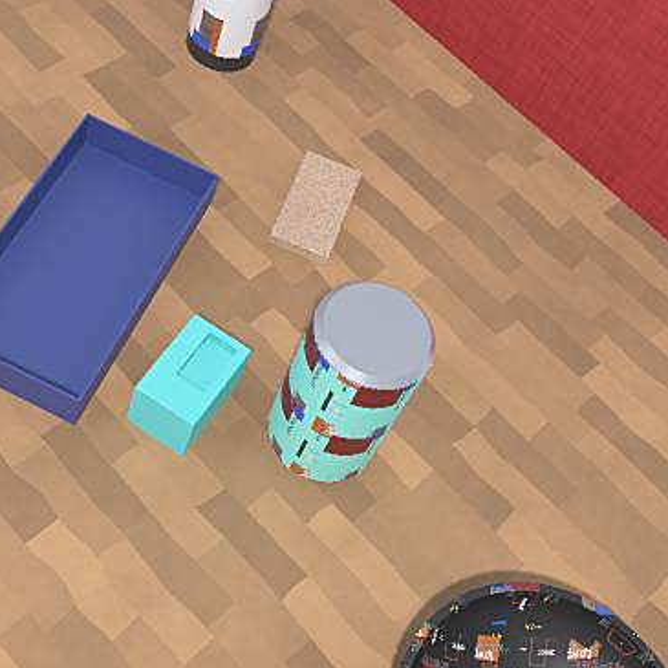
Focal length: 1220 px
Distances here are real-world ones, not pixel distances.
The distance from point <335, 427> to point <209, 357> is 9 cm.
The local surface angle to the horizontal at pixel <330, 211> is 0 degrees.
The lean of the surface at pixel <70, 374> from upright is 90 degrees.
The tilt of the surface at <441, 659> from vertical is 47 degrees.
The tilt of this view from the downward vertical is 35 degrees.
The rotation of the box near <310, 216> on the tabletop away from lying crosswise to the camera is 73 degrees.
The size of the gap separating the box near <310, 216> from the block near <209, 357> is 10 cm.
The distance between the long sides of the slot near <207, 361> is 2 cm.
